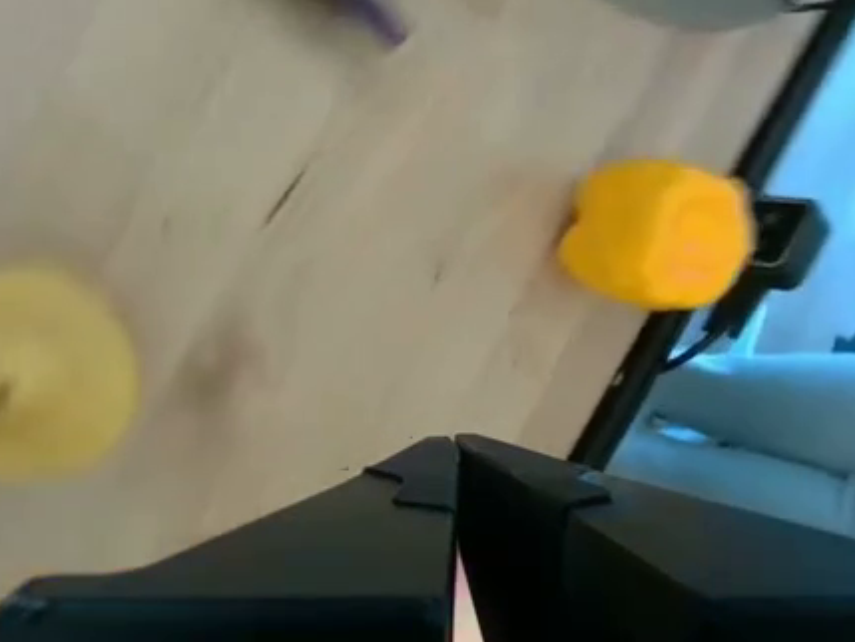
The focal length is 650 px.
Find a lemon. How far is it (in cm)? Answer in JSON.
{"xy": [22, 371], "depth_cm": 20.4}
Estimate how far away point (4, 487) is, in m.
0.268
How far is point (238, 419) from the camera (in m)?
0.306
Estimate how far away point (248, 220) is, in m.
0.287
